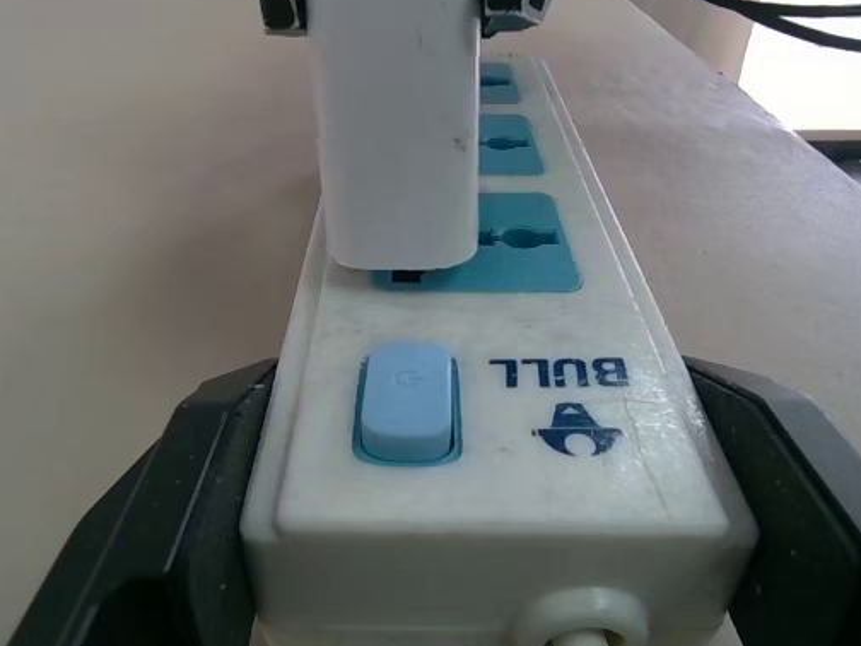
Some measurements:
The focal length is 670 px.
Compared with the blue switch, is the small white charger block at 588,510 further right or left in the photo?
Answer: right
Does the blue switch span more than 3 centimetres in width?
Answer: no
